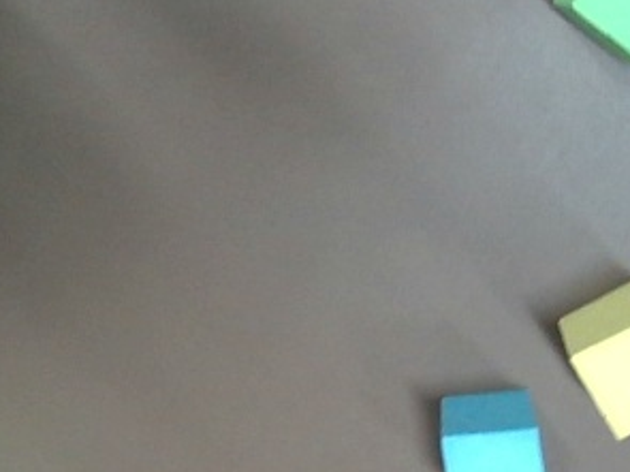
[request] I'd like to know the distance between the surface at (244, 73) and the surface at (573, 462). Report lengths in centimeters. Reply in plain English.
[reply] The 3D distance between the surface at (244, 73) and the surface at (573, 462) comes to 34.0 centimeters.
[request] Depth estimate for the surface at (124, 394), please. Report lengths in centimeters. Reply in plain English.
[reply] In camera coordinates, the surface at (124, 394) has a depth of 60.0 centimeters.
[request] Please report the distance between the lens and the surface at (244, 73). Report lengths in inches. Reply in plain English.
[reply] The surface at (244, 73) is at a depth of 20.8 inches.
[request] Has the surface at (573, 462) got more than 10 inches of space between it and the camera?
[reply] Yes
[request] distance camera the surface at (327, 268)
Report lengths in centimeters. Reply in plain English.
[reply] The surface at (327, 268) appears at a camera distance of 55.3 centimeters.
